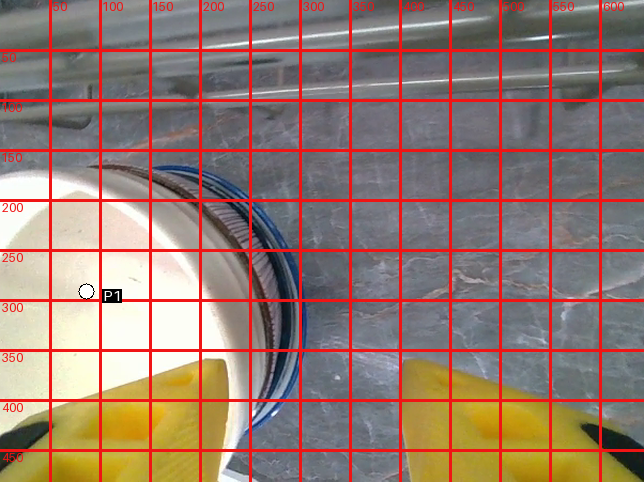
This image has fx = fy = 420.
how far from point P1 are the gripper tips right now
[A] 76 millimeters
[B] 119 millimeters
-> [B]
